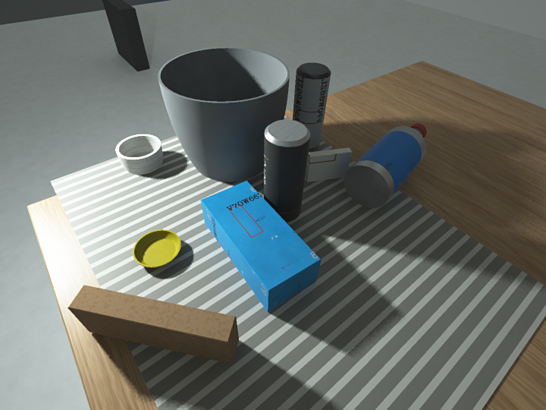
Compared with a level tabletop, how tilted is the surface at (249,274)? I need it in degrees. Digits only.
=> 90
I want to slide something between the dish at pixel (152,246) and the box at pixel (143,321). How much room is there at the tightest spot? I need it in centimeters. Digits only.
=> 5.5
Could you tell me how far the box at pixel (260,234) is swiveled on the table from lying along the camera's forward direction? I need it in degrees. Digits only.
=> 36
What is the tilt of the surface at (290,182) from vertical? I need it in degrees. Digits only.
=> 0
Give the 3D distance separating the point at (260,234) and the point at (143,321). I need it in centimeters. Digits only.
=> 14.9
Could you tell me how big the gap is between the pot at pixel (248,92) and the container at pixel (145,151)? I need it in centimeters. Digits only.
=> 3.4
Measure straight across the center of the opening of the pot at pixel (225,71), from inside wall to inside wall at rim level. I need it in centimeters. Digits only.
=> 17.3
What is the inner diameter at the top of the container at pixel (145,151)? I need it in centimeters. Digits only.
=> 6.0
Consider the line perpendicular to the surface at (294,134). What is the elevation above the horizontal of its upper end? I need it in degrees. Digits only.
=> 90
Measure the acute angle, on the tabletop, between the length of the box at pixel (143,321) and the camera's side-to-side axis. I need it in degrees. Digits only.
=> 11
